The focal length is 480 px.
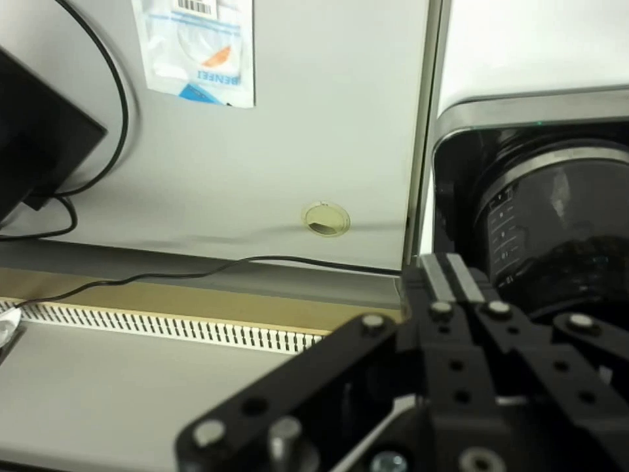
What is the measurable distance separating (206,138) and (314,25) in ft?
0.76

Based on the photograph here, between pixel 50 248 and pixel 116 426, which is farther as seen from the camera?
pixel 50 248

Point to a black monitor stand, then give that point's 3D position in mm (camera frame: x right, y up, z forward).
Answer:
[6, 138], at (-451, 144, 750)

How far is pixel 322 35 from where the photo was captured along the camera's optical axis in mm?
543

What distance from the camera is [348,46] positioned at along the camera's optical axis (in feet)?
1.79

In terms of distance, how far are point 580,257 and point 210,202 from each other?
0.59m

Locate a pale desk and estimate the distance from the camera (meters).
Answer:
(340, 98), 0.592 meters

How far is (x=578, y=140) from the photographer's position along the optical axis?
0.34 meters

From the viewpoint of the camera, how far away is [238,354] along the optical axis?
727 mm

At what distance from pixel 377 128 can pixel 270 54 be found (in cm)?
15.7

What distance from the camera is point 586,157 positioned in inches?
12.65

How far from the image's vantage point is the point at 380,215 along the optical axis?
70.3cm

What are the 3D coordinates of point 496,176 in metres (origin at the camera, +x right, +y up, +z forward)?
(0.142, 0.046, 0.365)

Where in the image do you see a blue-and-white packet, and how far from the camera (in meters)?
(196, 55), 0.598 meters

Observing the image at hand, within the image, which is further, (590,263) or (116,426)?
(116,426)

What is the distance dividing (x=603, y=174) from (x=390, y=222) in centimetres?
40.8

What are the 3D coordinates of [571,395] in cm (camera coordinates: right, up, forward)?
(4.8, -3.0, 8.7)

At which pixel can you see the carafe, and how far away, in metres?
(572,223), 0.291 metres

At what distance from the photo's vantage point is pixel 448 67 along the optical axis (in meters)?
0.40

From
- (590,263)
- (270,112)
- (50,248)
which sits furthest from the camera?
(50,248)

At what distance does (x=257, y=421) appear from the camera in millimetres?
89
